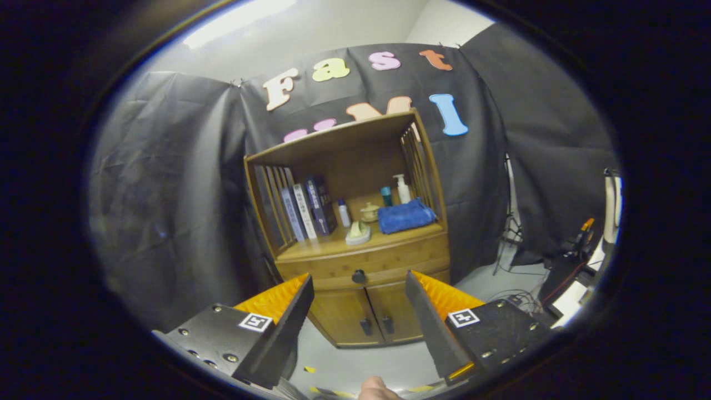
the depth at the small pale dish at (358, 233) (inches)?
About 23.4 inches from the camera.

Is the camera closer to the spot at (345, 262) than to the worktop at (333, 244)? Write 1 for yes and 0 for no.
1

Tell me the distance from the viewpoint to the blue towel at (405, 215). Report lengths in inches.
Somewhere near 22.1 inches.

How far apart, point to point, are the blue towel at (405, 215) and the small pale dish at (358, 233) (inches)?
About 6.6 inches.

